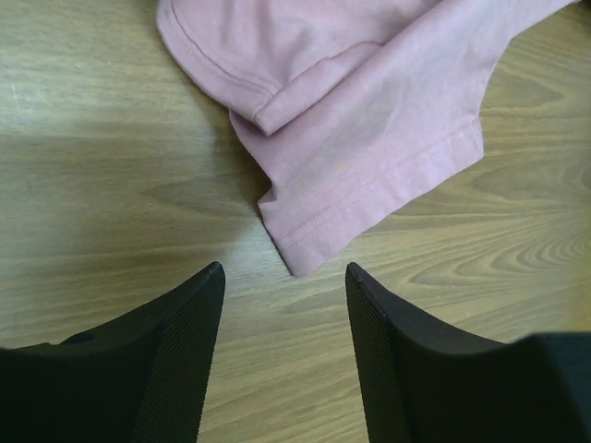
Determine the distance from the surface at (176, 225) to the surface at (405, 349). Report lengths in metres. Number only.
0.125
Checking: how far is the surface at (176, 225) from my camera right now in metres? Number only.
0.165
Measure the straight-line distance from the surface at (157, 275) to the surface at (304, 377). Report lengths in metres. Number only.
0.111
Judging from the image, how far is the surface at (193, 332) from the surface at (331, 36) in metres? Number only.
0.144
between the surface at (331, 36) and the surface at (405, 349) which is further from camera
surface at (331, 36)
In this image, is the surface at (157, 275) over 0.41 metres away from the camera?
no
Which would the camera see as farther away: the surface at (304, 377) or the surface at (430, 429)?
surface at (304, 377)
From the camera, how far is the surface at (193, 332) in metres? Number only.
0.106
